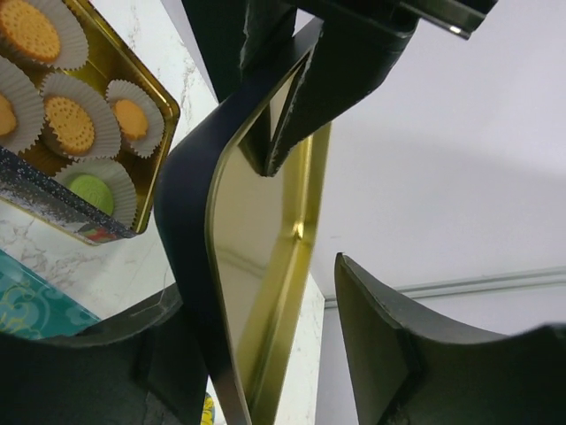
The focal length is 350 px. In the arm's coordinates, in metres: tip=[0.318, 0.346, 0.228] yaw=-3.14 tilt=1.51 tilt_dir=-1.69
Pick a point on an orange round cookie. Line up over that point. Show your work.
Orange round cookie: pixel (72, 124)
Going straight down, the gripper lands at: (247, 267)
Error right in the picture: about -0.015 m
Error up in the picture: about 0.162 m
Picture right, in the arm's axes = (cos(yaw), sin(yaw)) = (cos(-3.14), sin(-3.14)) = (-1.000, -0.002)
Picture up, in the arm's axes = (-sin(yaw), cos(yaw)) = (0.002, -1.000)
Move = error right * picture right + error up * picture up = -0.015 * (-1.000, -0.002) + 0.162 * (0.002, -1.000) = (0.015, -0.162) m
Target = tip + move = (0.318, 0.346) + (0.015, -0.162) = (0.333, 0.184) m
Length of the move = sqrt(0.015^2 + (-0.162)^2) = 0.163 m
Lined up to begin with (within 0.02 m)? 0.163 >= 0.02, so no
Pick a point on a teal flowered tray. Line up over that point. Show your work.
Teal flowered tray: pixel (36, 312)
Going straight down, the gripper lands at: (247, 267)
Error right in the picture: about 0.025 m (measured parallel to the ground, though from here the point appears left of the landing spot)
Error up in the picture: about 0.013 m (measured parallel to the ground, though from here the point appears below the landing spot)
Picture right, in the arm's axes = (cos(yaw), sin(yaw)) = (cos(-3.14), sin(-3.14)) = (-1.000, -0.002)
Picture up, in the arm's axes = (-sin(yaw), cos(yaw)) = (0.002, -1.000)
Move = error right * picture right + error up * picture up = 0.025 * (-1.000, -0.002) + 0.013 * (0.002, -1.000) = (-0.025, -0.013) m
Target = tip + move = (0.318, 0.346) + (-0.025, -0.013) = (0.293, 0.333) m
Length of the move = sqrt((-0.025)^2 + (-0.013)^2) = 0.028 m
Lined up to begin with (within 0.02 m)? 0.028 >= 0.02, so no
